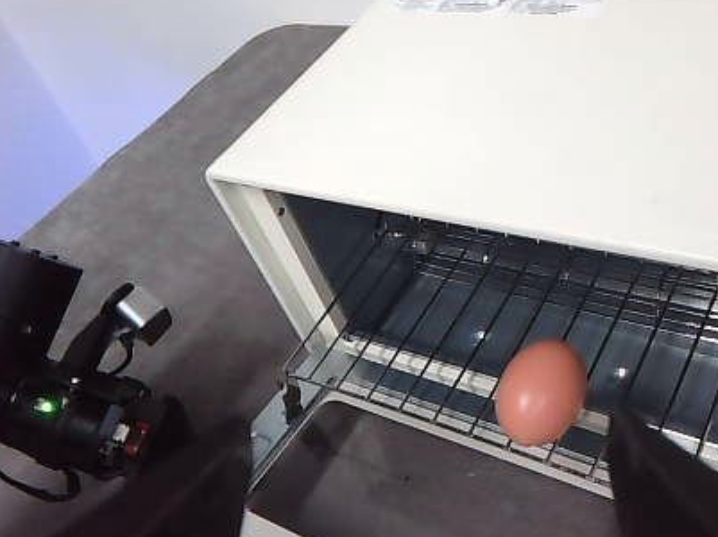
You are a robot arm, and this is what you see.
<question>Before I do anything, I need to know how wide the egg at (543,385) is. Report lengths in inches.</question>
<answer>1.8 in.</answer>
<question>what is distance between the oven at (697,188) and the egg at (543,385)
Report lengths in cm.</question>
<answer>13.7 cm.</answer>
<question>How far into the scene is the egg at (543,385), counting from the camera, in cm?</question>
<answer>42.0 cm.</answer>
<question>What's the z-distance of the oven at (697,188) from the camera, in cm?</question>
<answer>34.0 cm.</answer>
